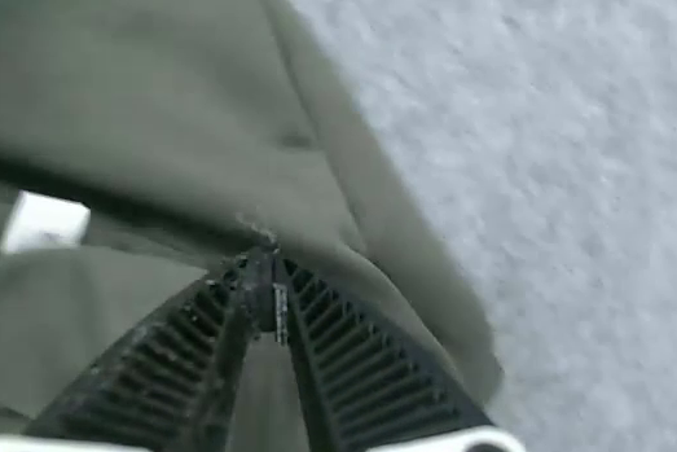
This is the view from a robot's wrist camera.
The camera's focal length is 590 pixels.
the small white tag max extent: 1.9 cm
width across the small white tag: 1.4 cm
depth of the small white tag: 15.3 cm
